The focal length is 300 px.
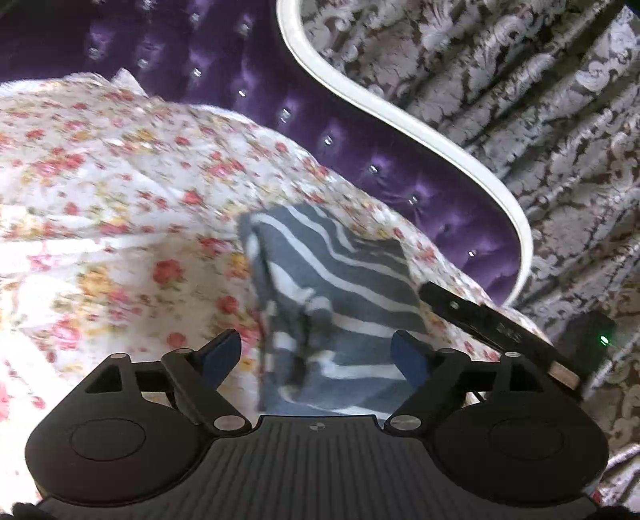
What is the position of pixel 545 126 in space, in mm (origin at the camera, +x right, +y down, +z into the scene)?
(486, -298, 439)

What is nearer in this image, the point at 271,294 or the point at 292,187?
the point at 271,294

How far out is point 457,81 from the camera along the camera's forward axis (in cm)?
42.0

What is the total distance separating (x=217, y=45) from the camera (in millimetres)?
389

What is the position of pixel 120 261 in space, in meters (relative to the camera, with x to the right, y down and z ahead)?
(-0.141, -0.004, 0.182)

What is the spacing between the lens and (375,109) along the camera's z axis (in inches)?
18.78

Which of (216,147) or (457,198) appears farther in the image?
(457,198)

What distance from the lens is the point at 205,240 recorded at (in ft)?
0.786

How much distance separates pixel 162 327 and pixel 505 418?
0.187 metres

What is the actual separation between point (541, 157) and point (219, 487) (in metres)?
0.695

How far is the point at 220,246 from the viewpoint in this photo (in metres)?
0.242

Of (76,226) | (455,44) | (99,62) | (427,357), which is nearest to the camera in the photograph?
(427,357)

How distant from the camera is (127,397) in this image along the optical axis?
62 mm

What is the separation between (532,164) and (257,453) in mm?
680

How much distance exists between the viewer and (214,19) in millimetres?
358

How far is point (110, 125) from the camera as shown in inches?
10.33

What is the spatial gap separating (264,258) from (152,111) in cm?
29.6

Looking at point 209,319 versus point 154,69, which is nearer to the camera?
point 209,319

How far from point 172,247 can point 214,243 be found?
37 millimetres

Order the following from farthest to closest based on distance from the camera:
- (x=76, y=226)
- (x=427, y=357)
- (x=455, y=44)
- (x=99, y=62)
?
(x=455, y=44) → (x=99, y=62) → (x=76, y=226) → (x=427, y=357)

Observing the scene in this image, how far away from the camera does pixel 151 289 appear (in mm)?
184

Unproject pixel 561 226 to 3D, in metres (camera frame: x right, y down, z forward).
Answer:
(0.572, -0.096, 0.518)

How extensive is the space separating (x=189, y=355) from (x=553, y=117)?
64.8cm
